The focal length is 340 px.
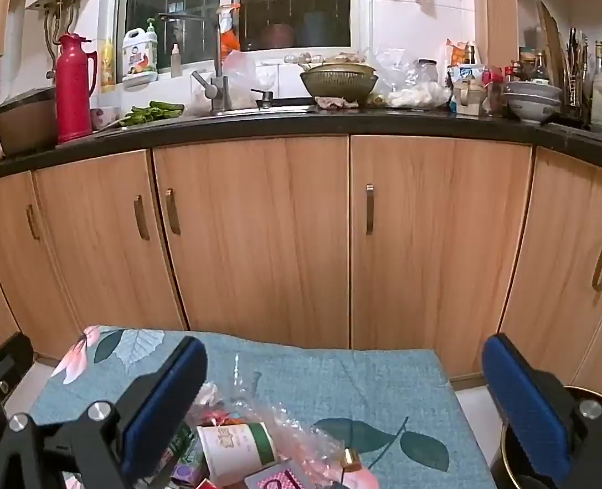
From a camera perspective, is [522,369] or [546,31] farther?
[546,31]

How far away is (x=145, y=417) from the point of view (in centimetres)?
7.4

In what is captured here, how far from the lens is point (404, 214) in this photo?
2.236ft

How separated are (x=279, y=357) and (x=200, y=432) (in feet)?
0.704

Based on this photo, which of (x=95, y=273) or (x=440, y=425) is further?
(x=95, y=273)

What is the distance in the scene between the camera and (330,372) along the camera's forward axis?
44.4 cm

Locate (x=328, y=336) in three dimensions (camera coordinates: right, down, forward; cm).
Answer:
(6.5, 23.1, 83.4)

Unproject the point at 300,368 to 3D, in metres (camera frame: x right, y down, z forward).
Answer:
(-0.004, 0.174, 0.459)

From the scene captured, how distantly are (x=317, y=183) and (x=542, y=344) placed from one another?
0.602m

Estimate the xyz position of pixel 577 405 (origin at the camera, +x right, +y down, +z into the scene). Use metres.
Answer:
(0.069, 0.042, 0.058)

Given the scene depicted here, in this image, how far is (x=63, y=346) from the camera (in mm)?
958

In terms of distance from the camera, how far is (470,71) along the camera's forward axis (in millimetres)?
806

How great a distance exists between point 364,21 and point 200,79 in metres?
0.616

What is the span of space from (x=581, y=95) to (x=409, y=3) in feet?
2.221

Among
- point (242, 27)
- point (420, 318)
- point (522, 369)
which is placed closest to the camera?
point (522, 369)

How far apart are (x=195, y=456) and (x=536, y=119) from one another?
1033 mm

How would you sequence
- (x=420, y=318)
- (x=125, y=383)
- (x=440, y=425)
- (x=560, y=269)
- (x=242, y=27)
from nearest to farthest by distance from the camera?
(x=440, y=425)
(x=125, y=383)
(x=560, y=269)
(x=420, y=318)
(x=242, y=27)

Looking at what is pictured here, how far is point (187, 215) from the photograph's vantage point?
0.727m

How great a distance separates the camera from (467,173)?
2.083ft

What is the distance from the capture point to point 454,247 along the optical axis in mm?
705

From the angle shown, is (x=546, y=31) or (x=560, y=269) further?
(x=546, y=31)

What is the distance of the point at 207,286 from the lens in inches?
31.44

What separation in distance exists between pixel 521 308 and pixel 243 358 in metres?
0.644
